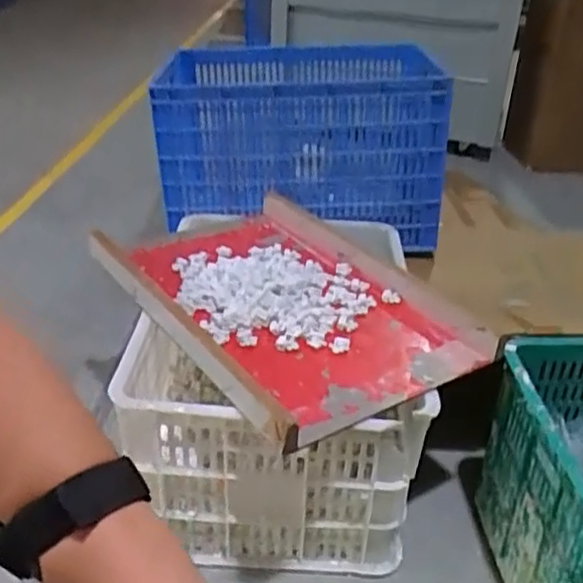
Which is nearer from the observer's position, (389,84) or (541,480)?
(541,480)

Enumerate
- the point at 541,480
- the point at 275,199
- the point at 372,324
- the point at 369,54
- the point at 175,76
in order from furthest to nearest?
the point at 175,76, the point at 369,54, the point at 275,199, the point at 372,324, the point at 541,480

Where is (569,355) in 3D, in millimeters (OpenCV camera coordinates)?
(409, 94, 1023)

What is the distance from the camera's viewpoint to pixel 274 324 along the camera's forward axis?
3.279 ft

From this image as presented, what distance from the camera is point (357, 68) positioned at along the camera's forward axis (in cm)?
175.8

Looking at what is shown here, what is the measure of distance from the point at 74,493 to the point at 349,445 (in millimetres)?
601

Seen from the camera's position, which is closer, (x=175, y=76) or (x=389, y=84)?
(x=389, y=84)

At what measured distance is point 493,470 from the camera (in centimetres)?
107.1

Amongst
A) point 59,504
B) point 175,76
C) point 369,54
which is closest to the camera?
point 59,504

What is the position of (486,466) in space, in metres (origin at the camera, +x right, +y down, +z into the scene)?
(0.309, 0.278, 1.097)

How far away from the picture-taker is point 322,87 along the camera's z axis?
4.756 feet

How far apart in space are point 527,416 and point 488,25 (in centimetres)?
152.7

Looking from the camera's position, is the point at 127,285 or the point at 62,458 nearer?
the point at 62,458

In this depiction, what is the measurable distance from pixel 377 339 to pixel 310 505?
0.826 feet

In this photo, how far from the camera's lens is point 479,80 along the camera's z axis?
2.27 m

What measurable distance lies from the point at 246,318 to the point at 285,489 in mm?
247

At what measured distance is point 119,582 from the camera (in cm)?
29.9

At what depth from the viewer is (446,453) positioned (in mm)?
1259

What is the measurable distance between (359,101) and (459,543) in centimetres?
89.4

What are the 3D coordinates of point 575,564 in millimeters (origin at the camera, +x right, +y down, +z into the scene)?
(328, 316, 796)

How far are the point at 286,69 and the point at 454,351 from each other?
37.92 inches

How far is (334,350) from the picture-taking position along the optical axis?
3.180 ft

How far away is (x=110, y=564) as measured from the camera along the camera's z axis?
11.93 inches
